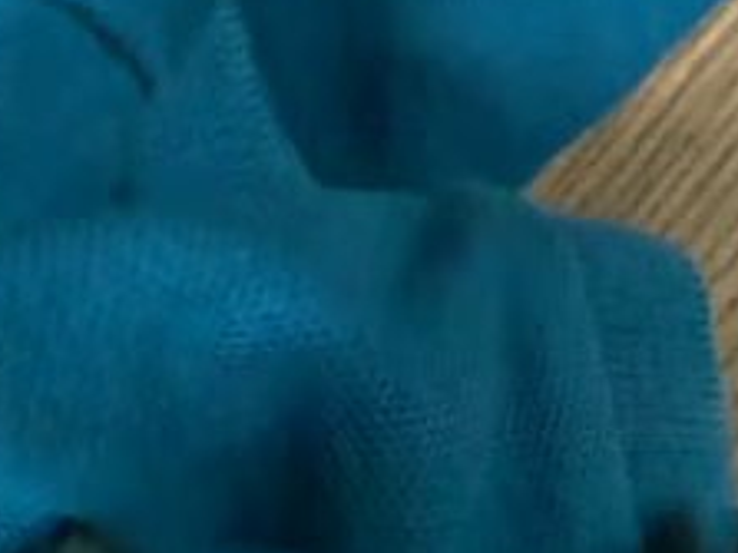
**Question:** please estimate depth for the spot at pixel [223, 81]
Answer in inches. A rough figure will do. Spell it out.
**Answer:** four inches

**Question:** please estimate depth for the spot at pixel [418, 51]
Answer in inches. A rough figure will do. Spell it out.
**Answer:** four inches

**Question:** please estimate depth for the spot at pixel [660, 21]
Answer in inches. A rough figure will do. Spell it out.
**Answer:** five inches

**Question:** please estimate depth for the spot at pixel [537, 518]
Answer in inches. A rough figure will do. Spell it out.
**Answer:** four inches

**Question:** please estimate depth for the spot at pixel [71, 399]
Answer in inches. A rough figure will do. Spell it out.
**Answer:** three inches

